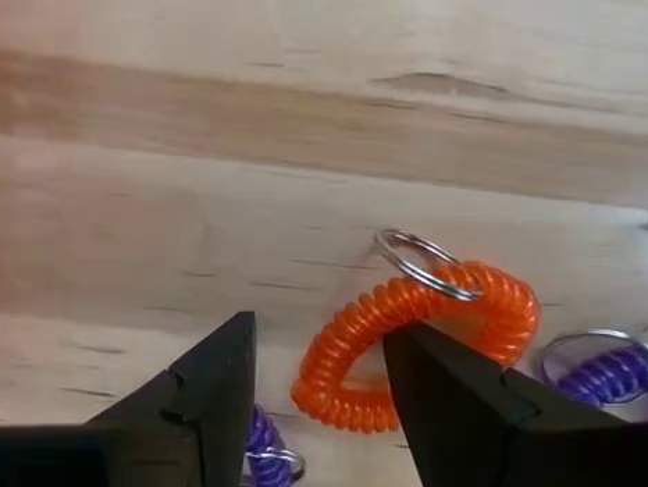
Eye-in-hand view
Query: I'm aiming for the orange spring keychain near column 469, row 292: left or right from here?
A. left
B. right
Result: B. right
